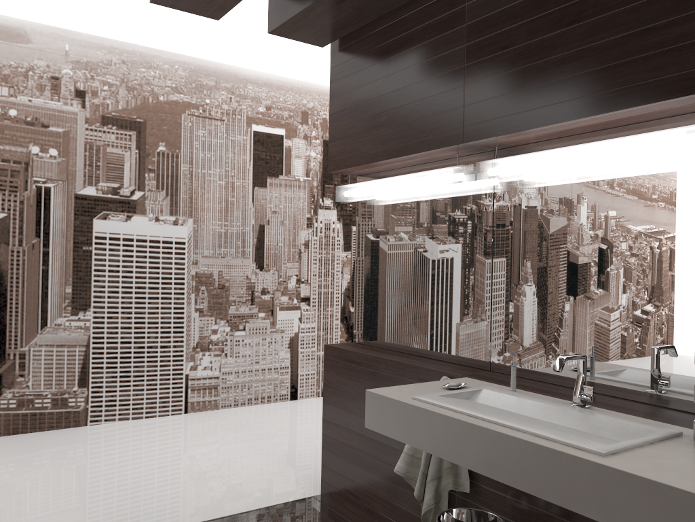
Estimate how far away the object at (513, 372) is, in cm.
210.8
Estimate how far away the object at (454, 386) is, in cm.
214.1
